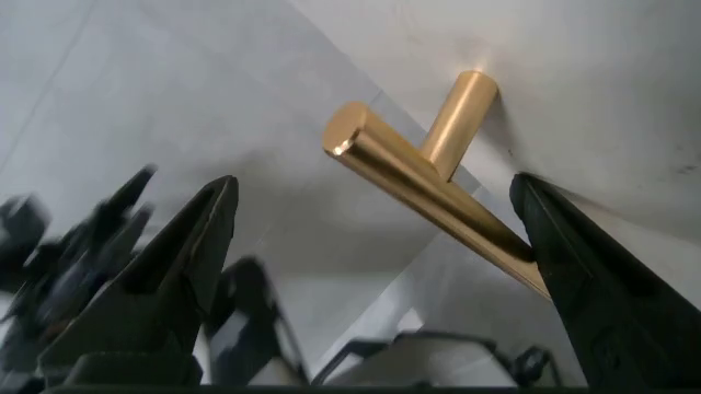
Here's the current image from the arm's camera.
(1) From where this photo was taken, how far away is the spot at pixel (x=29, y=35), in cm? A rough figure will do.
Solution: 44cm
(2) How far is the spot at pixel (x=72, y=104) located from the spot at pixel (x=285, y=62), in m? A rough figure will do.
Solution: 0.30m
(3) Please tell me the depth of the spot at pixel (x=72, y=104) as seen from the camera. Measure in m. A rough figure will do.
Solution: 0.49m
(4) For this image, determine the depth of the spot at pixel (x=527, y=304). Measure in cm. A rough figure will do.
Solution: 70cm
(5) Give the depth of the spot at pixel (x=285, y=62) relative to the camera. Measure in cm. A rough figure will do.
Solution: 54cm
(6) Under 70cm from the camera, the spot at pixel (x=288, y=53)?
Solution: yes
